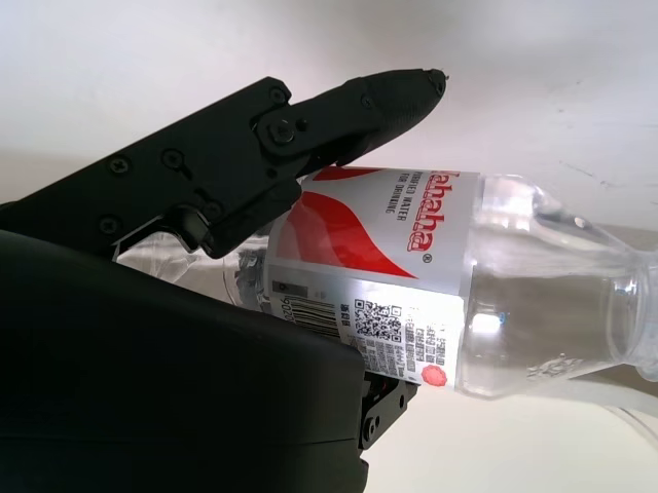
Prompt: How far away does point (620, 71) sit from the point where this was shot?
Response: Roughly 0.237 m.

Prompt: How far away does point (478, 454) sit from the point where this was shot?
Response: Roughly 0.695 m.

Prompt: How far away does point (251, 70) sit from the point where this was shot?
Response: Roughly 0.249 m.

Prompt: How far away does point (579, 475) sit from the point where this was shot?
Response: Roughly 0.685 m.

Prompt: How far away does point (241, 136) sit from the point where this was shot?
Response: Roughly 0.079 m.

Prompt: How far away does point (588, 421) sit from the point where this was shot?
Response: Roughly 0.686 m.

